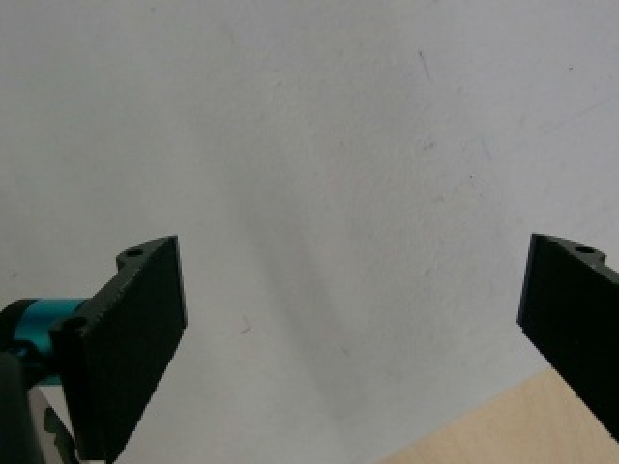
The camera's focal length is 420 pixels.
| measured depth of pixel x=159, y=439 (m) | 0.215 |
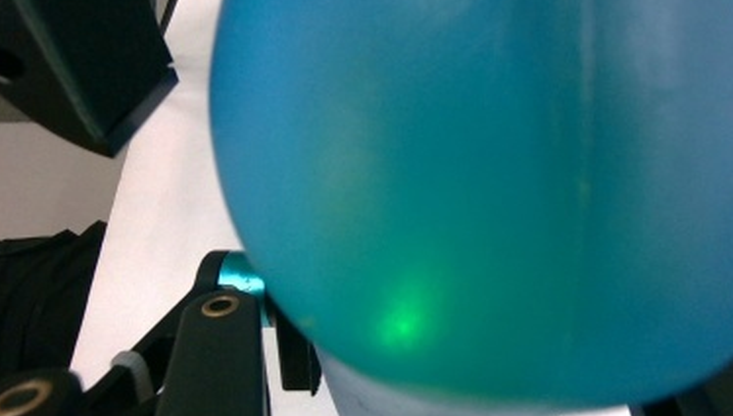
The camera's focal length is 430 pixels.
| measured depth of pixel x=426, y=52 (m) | 0.046 |
